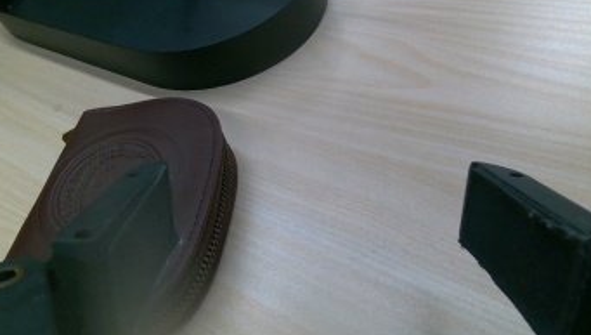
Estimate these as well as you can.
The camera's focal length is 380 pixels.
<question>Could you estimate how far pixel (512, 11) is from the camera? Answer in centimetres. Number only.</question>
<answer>21.1</answer>
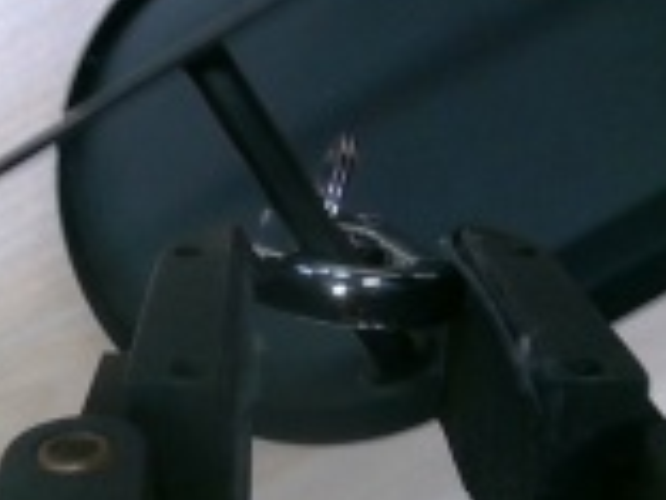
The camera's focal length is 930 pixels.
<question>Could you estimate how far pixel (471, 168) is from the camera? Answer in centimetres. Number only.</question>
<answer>28.7</answer>
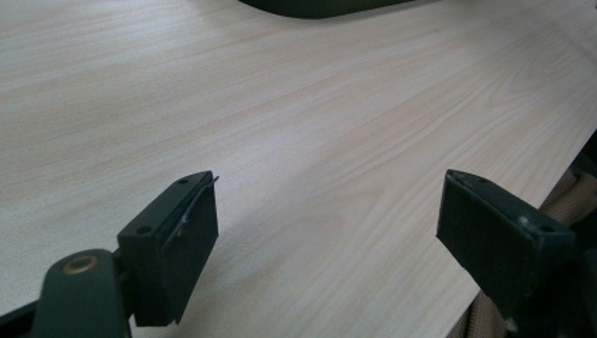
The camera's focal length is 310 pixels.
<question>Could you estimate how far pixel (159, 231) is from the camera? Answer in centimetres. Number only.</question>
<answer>6.5</answer>
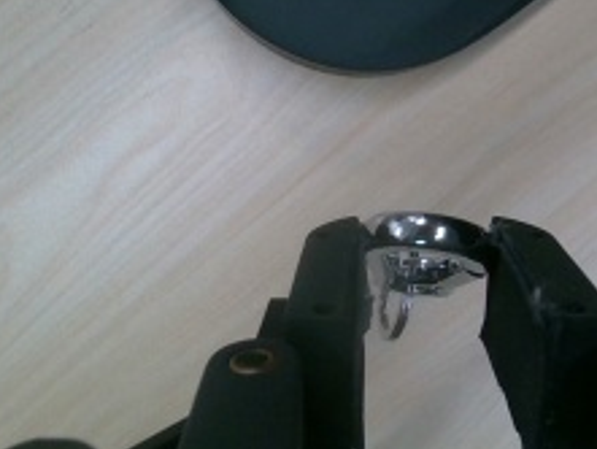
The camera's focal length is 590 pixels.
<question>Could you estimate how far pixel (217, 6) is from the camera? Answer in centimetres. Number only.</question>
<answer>24.0</answer>
